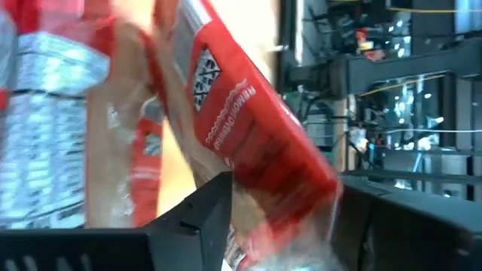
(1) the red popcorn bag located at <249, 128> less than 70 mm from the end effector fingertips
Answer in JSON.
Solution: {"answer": true}
